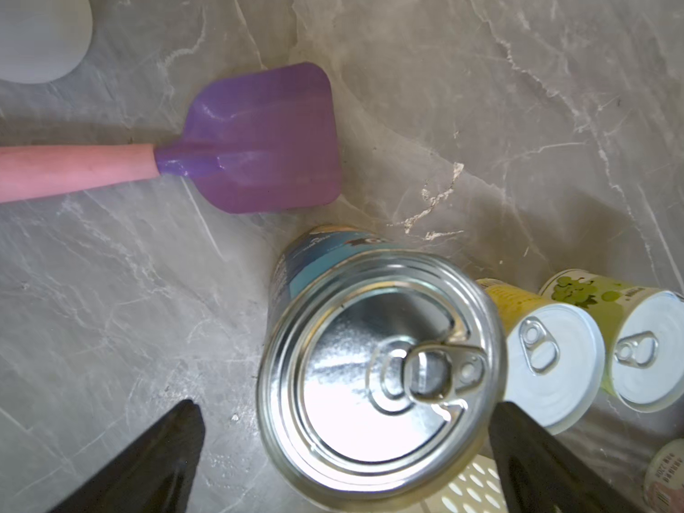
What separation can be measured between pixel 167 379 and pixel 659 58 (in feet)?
1.407

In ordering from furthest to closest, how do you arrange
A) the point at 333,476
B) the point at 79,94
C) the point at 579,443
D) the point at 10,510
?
the point at 579,443 → the point at 10,510 → the point at 79,94 → the point at 333,476

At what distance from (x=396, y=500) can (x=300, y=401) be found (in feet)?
0.165

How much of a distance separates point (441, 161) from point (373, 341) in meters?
0.154

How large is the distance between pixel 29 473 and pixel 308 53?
291mm

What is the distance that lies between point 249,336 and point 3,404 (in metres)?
0.140

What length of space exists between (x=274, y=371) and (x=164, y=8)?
19.3 cm

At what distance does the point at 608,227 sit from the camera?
9.81 inches

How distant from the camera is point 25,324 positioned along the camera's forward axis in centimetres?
17.3

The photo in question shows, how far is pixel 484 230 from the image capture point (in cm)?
22.5

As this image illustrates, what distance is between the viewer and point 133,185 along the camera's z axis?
17.4 centimetres

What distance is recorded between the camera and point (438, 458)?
11.2cm

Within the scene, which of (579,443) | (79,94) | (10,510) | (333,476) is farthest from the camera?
(579,443)

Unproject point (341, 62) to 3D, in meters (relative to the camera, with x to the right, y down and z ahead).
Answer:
(-0.001, -0.115, 0.188)

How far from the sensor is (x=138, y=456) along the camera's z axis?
0.073 metres

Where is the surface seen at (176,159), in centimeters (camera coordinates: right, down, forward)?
(-9.2, -5.1, 16.6)

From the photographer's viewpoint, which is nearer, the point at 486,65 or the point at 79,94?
the point at 79,94

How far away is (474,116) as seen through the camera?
0.211m

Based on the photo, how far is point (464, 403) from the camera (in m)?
0.110

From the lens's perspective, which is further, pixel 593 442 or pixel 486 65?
pixel 593 442

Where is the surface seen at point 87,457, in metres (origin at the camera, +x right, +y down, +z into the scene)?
(-0.157, 0.116, 0.191)

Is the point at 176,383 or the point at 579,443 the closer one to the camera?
the point at 176,383

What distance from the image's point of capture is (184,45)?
0.169 meters
